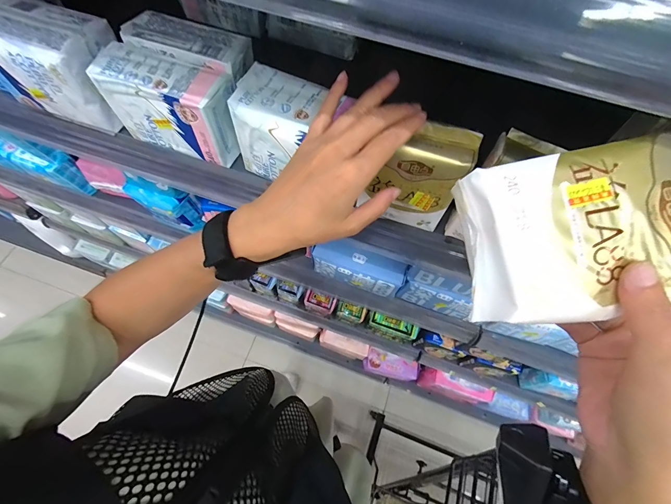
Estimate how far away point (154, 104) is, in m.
0.303
